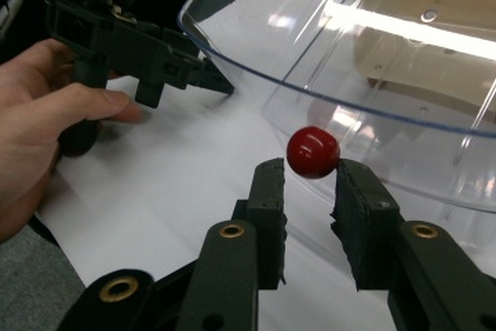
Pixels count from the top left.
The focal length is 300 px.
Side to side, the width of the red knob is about 1.9 centimeters.
